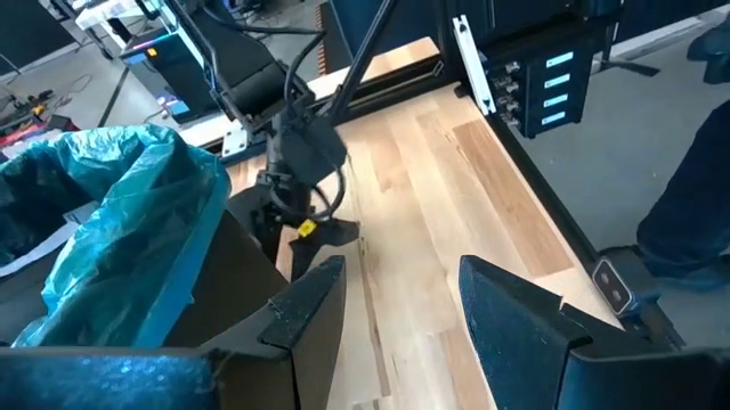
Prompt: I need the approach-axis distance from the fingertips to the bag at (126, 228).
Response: 8.1 cm

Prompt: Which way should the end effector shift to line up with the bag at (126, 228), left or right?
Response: Left

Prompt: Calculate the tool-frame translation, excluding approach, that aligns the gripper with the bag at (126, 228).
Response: Left by 13.8 cm and down by 2.1 cm

